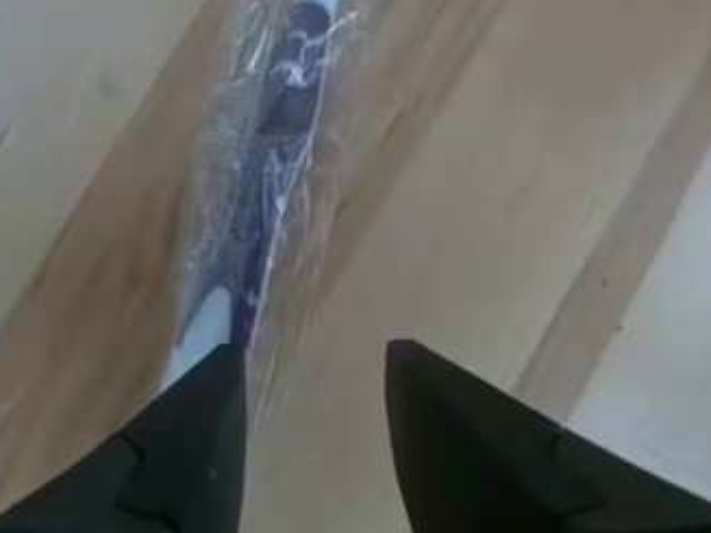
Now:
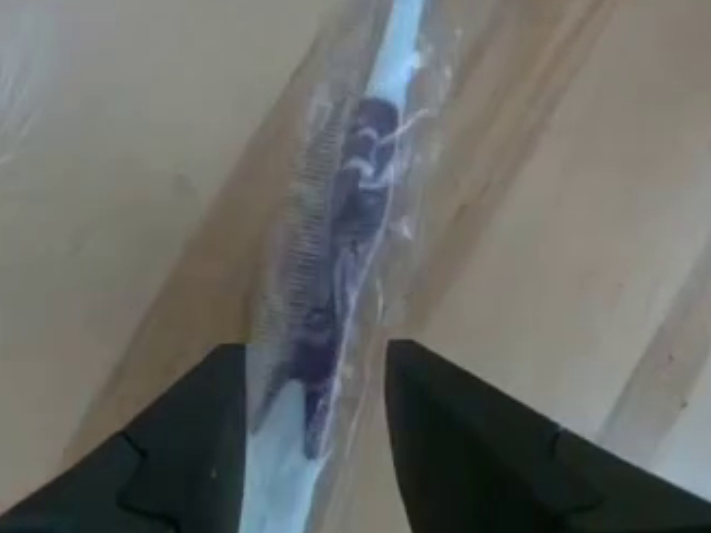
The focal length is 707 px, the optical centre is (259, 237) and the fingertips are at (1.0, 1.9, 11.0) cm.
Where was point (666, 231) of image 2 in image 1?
[602, 154]
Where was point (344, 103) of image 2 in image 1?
[275, 5]
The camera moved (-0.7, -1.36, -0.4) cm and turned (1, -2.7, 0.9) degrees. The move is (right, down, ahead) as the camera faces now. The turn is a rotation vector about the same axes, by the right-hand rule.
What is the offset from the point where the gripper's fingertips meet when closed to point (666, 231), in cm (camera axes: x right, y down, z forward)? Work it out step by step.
Same point in image 1: (602, 154)
Lens distortion: small
Corrected for the turn = (602, 154) rotated by (-1, 2.7, -0.9) degrees = (642, 159)
Parallax in y = 159 - 231 = -72 px
Pixels from centre = 159 - 237 = -78 px
Depth = (focal length * move down - pixels from centre * move ahead) / parallax = (707 * (-1.36) - (-78) * (-0.4)) / (-72) = (-961.52 - 31.2) / (-72) = -992.72 / (-72) = 13.8 cm
Right of the camera = (x - centre x) * depth / focal length = (666 - 259) * 13.8 / 707 = 7.9 cm
Down from the camera = (y - centre y) * depth / focal length = (231 - 237) * 13.8 / 707 = -0.1 cm
From the fingertips = (right, down, depth) - fingertips = (7.9, -0.1, 13.8) - (1.0, 1.9, 11.0) = (6.9, -2.0, 2.8) cm
Would the fingertips close on that exact spot? no
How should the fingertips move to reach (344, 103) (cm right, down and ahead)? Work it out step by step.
Same point in image 1: (275, 5)
Lens distortion: small
Corrected for the turn = (275, 5) rotated by (-1, 2.7, -0.9) degrees = (305, 18)
Parallax in y = 18 - 103 = -85 px
Pixels from centre = 18 - 237 = -219 px
Depth = (focal length * move down - pixels from centre * move ahead) / parallax = (707 * (-1.36) - (-219) * (-0.4)) / (-85) = (-961.52 - 87.6) / (-85) = -1049.12 / (-85) = 12.3 cm
Right of the camera = (x - centre x) * depth / focal length = (344 - 259) * 12.3 / 707 = 1.5 cm
Down from the camera = (y - centre y) * depth / focal length = (103 - 237) * 12.3 / 707 = -2.3 cm
From the fingertips = (right, down, depth) - fingertips = (1.5, -2.3, 12.3) - (1.0, 1.9, 11.0) = (0.5, -4.2, 1.3) cm
Would the fingertips close on that exact spot? no
